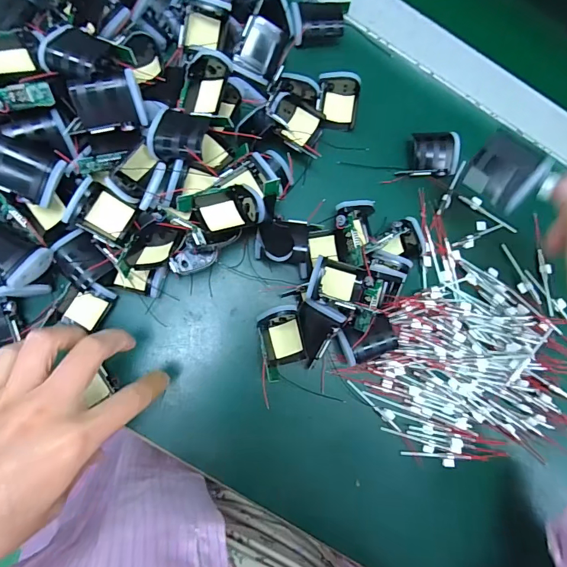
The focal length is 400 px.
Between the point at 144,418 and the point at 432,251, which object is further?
the point at 432,251

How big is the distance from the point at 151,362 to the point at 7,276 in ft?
0.379

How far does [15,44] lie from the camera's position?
0.951 ft

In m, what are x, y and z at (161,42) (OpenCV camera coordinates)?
(-0.101, -0.200, 0.334)

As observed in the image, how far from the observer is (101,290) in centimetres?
30.1

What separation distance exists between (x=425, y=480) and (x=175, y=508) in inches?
8.28

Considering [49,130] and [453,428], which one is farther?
[453,428]

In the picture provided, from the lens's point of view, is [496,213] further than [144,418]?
Yes

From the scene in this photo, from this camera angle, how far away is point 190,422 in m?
0.330

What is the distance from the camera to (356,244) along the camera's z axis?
31.8cm

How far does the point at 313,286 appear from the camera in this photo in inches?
11.95

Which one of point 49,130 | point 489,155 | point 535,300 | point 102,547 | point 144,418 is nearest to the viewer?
point 102,547

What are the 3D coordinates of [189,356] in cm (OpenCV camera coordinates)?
(-7.7, 5.9, 33.0)

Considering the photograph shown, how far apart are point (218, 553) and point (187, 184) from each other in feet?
0.771

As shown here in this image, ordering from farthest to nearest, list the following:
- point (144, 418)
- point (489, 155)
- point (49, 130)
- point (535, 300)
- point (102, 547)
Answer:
point (489, 155)
point (535, 300)
point (144, 418)
point (49, 130)
point (102, 547)

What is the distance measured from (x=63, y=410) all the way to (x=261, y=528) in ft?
0.616

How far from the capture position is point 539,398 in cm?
34.5

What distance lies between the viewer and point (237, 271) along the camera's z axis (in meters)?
0.333

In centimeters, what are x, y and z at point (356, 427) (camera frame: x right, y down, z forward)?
(6.0, 11.9, 33.1)

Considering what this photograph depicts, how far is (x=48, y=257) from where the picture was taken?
0.948 feet

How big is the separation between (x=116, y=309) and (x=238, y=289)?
97 millimetres

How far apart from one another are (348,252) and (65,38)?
0.246 meters

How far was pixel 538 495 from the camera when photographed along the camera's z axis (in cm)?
34.6
